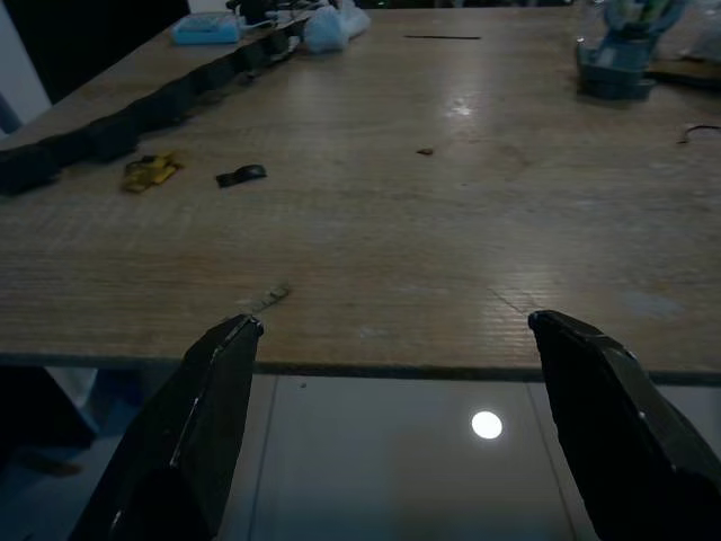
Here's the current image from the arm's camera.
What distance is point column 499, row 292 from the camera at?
It's about 24.2 cm away.
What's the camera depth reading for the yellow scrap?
I'd estimate 34.6 cm.
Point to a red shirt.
I can't see the red shirt here.
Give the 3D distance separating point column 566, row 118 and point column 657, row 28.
Somewhere around 14.1 cm.
